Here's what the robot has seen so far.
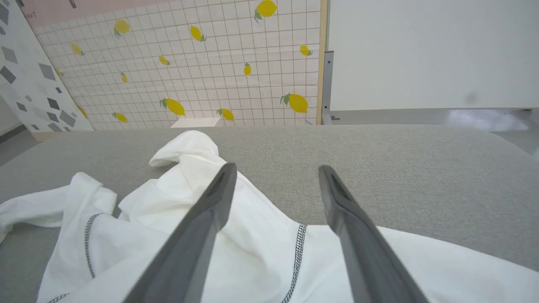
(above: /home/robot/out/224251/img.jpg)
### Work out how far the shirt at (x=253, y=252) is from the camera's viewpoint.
Approximately 7.0 in.

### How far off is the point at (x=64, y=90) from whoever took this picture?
Approximately 40.5 in.

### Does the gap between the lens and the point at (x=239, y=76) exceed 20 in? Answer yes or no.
Yes.

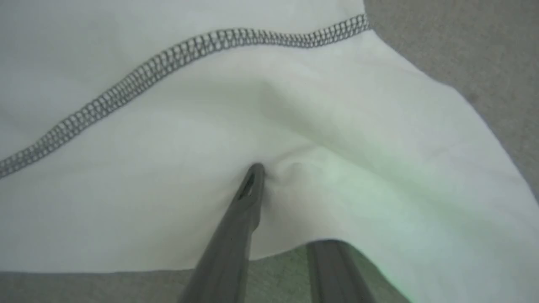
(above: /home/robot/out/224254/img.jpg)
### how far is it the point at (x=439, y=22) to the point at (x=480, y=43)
Approximately 0.9 in.

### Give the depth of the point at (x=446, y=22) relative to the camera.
Approximately 3.6 in.

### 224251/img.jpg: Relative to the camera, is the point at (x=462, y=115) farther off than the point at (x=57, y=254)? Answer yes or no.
Yes.

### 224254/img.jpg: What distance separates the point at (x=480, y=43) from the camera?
Approximately 3.7 in.

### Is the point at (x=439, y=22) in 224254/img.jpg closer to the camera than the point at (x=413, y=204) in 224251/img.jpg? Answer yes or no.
Yes.

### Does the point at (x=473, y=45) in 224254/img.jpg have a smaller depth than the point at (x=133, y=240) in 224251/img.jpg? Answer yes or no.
Yes.

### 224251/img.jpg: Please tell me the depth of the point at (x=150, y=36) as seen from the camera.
Approximately 32.3 in.

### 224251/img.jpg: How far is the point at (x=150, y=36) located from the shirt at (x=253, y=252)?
Approximately 37.7 in.

